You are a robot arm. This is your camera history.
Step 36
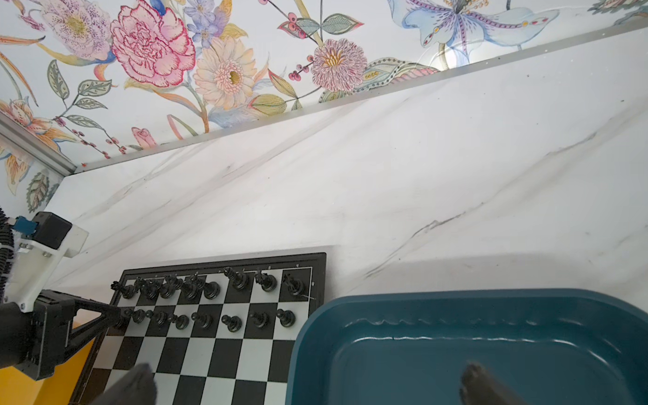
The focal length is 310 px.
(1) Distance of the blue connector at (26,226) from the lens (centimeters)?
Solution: 29.4 cm
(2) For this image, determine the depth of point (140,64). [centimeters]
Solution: 52.9 cm
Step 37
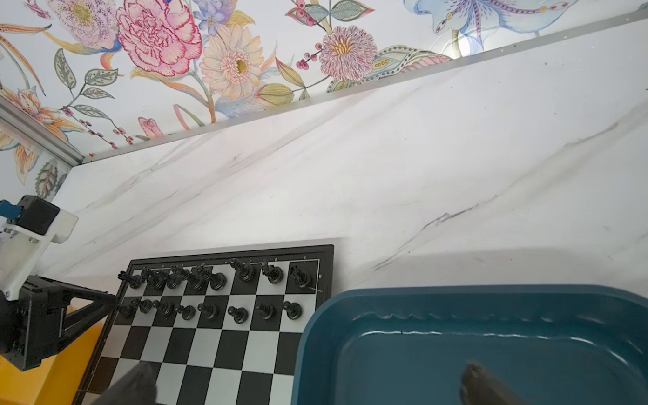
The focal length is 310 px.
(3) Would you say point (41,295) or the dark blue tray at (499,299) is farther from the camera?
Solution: Point (41,295)
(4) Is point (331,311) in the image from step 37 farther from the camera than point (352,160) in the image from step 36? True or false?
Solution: False
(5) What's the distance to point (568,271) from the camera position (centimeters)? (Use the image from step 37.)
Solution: 27.4 cm
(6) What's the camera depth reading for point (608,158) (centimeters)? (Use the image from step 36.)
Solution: 32.0 cm
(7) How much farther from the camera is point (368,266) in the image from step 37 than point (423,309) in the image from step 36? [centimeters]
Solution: 7.9 cm
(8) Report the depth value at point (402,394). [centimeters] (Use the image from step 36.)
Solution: 26.9 cm
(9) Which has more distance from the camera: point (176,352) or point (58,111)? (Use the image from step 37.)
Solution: Point (58,111)
